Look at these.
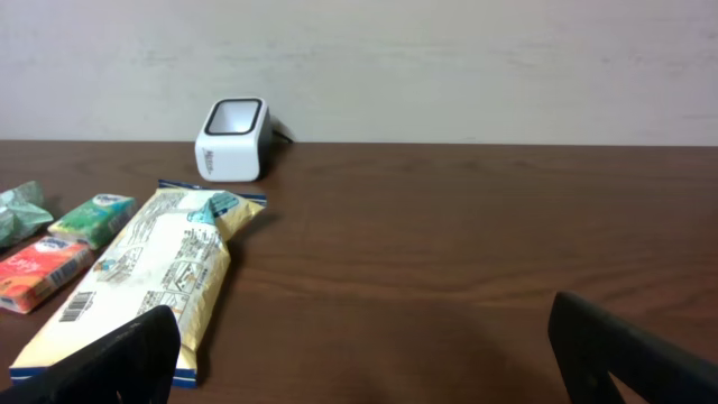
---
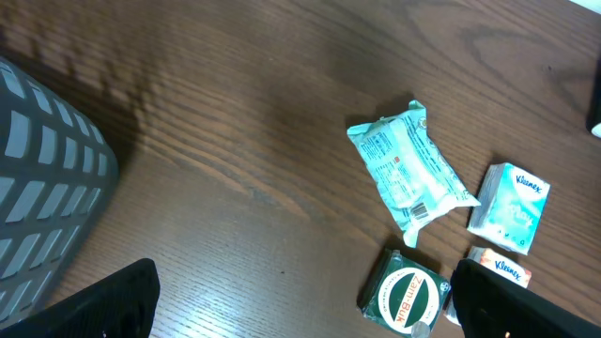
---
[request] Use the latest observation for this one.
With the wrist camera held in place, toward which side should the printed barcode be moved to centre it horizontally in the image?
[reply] Left.
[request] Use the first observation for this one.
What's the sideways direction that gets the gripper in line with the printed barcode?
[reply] Left.
